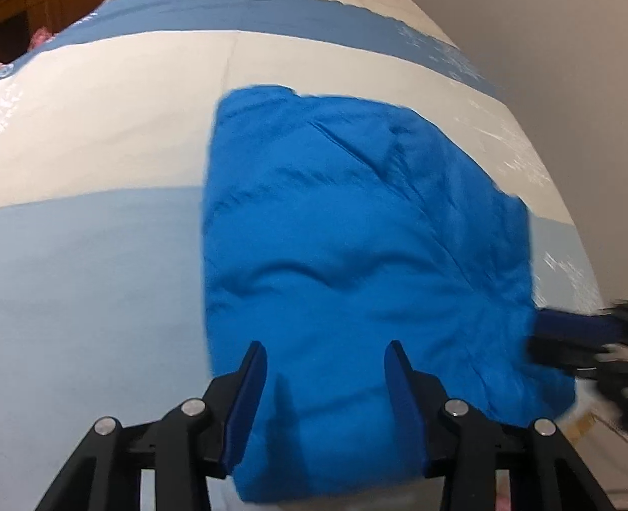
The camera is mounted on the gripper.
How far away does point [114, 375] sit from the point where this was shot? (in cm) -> ~17.4 cm
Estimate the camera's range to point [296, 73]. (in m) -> ~0.381 m
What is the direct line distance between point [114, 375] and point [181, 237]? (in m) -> ~0.119 m
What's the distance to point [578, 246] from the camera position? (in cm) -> ~42.6 cm
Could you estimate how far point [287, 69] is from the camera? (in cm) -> ~38.1 cm
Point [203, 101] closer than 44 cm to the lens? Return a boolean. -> True
